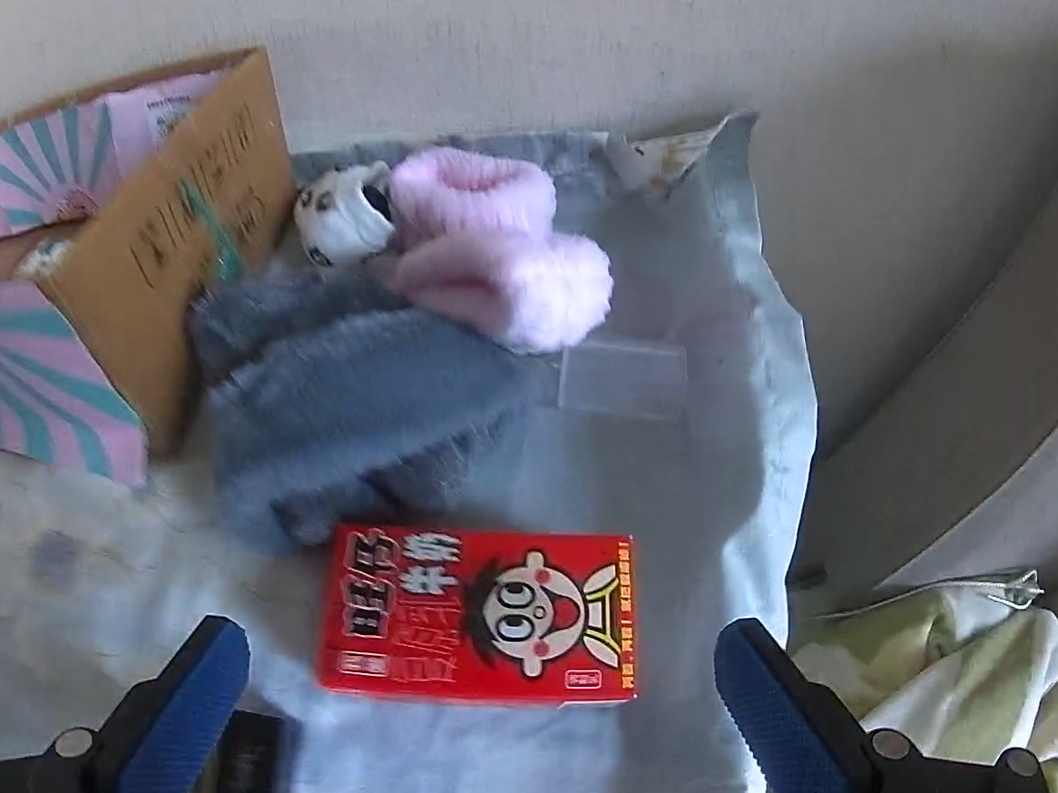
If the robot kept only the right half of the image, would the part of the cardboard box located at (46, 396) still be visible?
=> No.
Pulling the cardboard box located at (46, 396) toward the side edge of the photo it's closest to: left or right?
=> Left.
